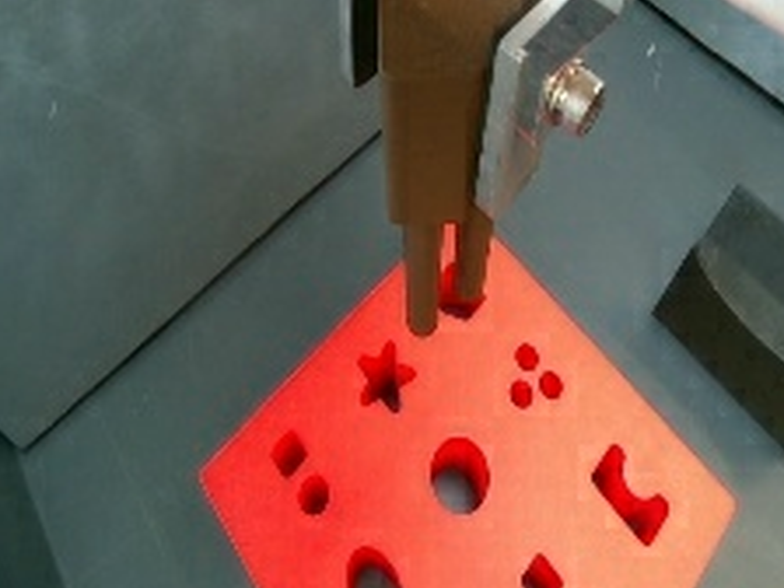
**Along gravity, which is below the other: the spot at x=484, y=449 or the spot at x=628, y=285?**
The spot at x=628, y=285.

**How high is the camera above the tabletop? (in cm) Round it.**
38 cm.

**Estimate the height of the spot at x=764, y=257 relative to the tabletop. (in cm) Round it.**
2 cm.

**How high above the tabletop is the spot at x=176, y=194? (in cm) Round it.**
5 cm.

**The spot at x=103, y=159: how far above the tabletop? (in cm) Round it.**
9 cm.

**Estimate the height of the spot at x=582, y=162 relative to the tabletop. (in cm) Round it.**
0 cm.

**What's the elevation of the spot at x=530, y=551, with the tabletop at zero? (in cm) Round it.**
5 cm.

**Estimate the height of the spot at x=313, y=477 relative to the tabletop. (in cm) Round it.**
5 cm.

